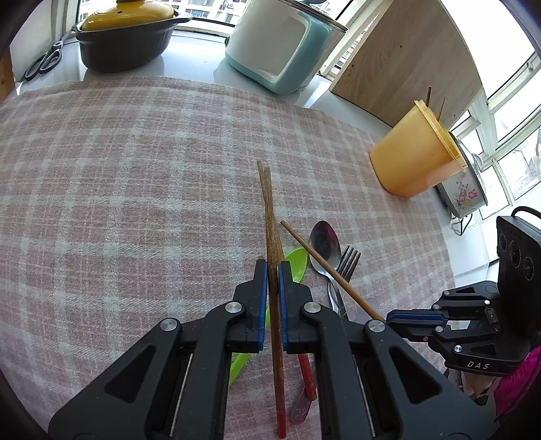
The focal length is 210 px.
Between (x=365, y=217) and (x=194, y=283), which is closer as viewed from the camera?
(x=194, y=283)

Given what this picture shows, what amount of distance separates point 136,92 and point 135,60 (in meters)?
0.073

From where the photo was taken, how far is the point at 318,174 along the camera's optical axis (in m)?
0.245

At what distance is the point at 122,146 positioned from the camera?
14.9cm

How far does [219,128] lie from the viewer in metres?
0.208

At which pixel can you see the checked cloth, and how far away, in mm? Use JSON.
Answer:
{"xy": [135, 169], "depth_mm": 149}

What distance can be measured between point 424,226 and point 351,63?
37.6 cm

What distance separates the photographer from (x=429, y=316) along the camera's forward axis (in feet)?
0.405

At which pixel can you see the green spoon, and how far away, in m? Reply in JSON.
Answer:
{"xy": [297, 264], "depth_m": 0.173}

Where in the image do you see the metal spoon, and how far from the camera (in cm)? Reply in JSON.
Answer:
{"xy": [325, 240], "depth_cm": 19.1}

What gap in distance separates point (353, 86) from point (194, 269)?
1.600ft

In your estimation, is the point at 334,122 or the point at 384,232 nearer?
the point at 384,232

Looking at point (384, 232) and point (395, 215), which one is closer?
point (384, 232)

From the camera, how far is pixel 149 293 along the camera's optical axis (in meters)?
0.119

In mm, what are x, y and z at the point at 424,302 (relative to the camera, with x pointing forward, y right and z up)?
(248, 250, -145)

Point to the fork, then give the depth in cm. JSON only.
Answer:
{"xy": [348, 262], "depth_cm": 20.1}

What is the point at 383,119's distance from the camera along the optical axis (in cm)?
48.9

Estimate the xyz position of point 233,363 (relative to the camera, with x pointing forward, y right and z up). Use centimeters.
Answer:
(11.9, -2.7, -10.7)

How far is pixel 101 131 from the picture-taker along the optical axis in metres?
0.143

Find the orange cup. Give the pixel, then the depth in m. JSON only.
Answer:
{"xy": [413, 159], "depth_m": 0.249}

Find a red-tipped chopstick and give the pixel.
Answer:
(271, 217)

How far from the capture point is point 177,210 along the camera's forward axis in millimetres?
153

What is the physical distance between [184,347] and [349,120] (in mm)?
435
